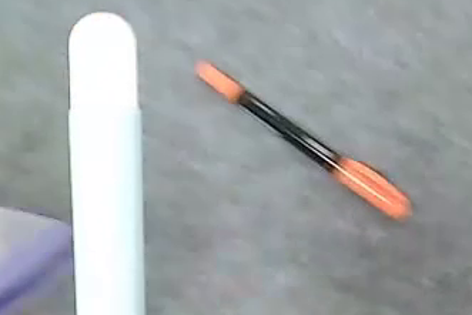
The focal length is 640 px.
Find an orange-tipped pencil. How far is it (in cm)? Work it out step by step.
Pixel: (298, 138)
Opposite edges: (196, 69), (411, 212)
Size in pixels = √((411 - 196)² + (212 - 69)²) = 258 px
Physical size ≈ 14.6 cm
Distance = focal length · physical size / size in pixels = 640 · 14.6 / 258 = 36.2 cm
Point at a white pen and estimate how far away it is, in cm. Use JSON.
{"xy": [106, 195], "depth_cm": 12.0}
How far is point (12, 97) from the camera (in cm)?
38.2
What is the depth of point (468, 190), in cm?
34.7
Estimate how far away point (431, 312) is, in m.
0.332
